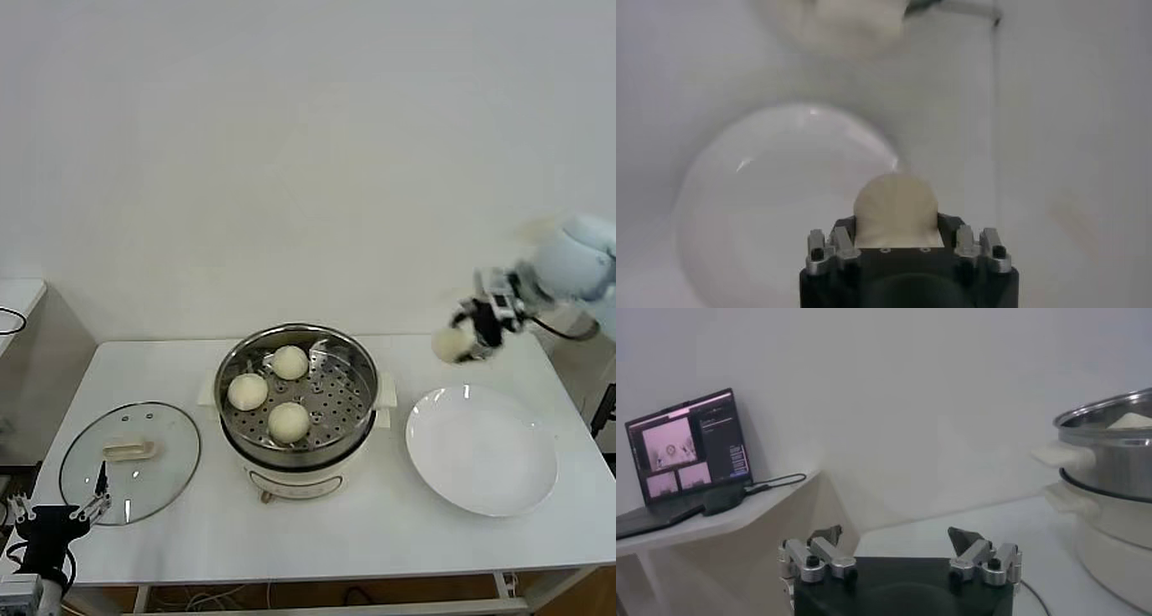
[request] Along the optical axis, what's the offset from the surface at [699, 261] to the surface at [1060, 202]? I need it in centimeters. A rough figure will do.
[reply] Approx. 26 cm.
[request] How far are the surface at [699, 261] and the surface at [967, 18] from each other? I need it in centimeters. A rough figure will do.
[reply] Approx. 59 cm.
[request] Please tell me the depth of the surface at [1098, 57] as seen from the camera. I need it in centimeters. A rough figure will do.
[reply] Approx. 67 cm.
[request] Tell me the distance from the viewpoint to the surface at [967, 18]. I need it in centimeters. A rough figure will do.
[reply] Approx. 53 cm.
